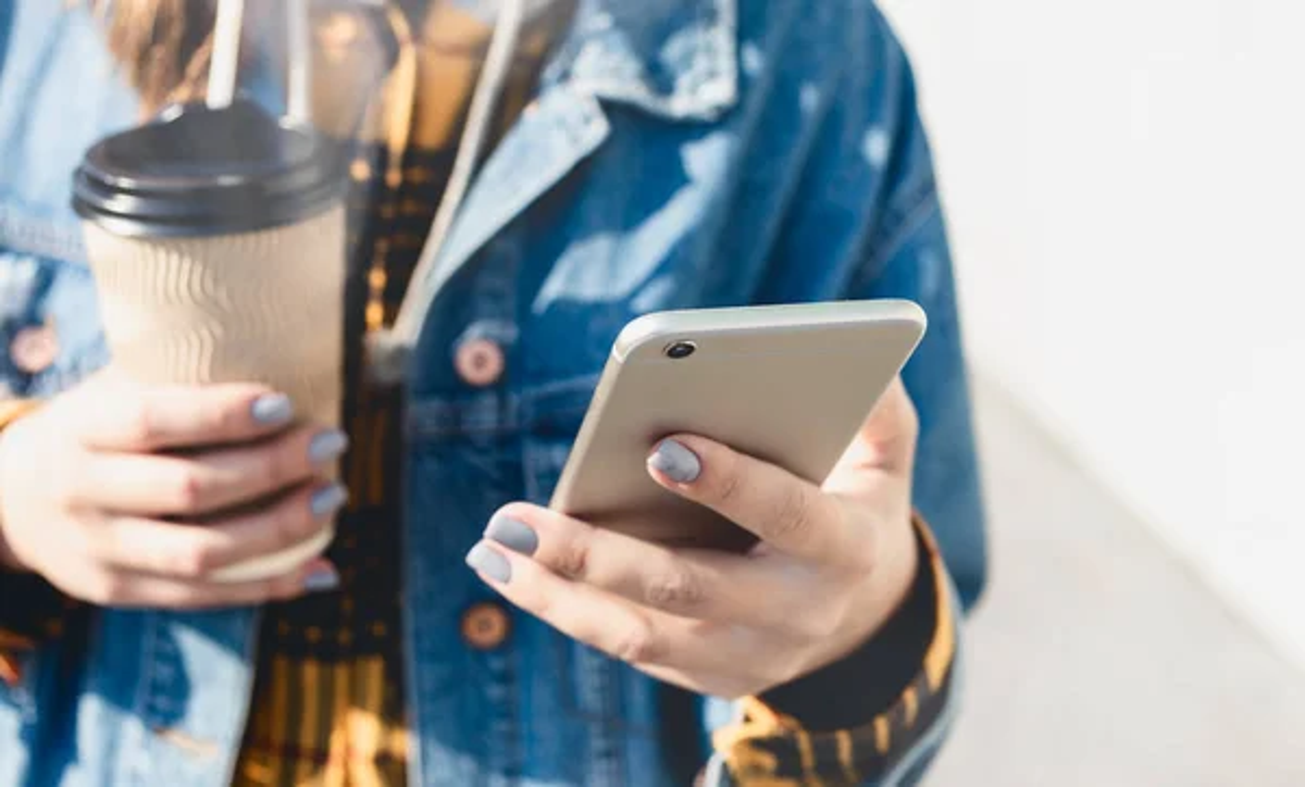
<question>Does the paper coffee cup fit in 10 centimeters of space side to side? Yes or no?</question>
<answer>Yes.</answer>
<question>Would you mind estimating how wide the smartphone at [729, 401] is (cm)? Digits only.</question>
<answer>7.2</answer>
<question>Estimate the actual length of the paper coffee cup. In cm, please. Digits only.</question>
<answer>14.7</answer>
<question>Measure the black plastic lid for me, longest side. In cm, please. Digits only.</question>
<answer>8.4</answer>
